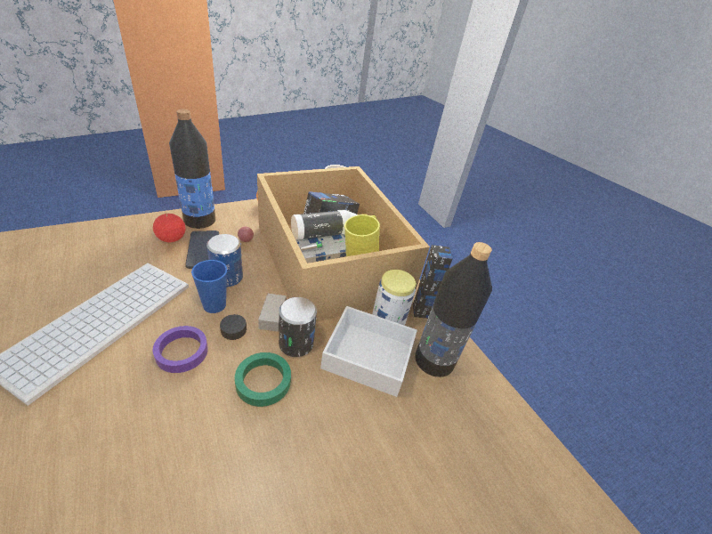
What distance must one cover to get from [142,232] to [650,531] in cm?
178.7

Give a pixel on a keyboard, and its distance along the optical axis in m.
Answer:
(84,332), 0.766 m

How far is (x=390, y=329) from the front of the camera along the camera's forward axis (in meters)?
0.858

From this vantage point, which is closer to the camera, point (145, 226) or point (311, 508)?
point (311, 508)

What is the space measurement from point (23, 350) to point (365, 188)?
838 millimetres

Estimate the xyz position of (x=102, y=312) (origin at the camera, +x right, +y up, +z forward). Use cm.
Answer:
(-52.8, -9.6, 80.8)

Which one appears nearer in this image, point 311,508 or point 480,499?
point 311,508

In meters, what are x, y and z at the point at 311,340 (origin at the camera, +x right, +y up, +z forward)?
(-0.092, -0.150, 0.793)

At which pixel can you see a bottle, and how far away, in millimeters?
(319,224), 918 millimeters

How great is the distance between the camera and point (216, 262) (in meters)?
0.845

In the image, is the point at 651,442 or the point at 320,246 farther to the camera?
the point at 651,442

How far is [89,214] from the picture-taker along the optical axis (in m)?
2.082

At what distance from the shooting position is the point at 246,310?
0.887 m

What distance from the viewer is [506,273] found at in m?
2.169

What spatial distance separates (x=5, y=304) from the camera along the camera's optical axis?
0.812 metres

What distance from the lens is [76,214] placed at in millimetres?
2067

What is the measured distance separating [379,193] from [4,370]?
0.859 m

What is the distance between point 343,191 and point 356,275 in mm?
409

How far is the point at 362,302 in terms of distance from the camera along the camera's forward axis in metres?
0.909
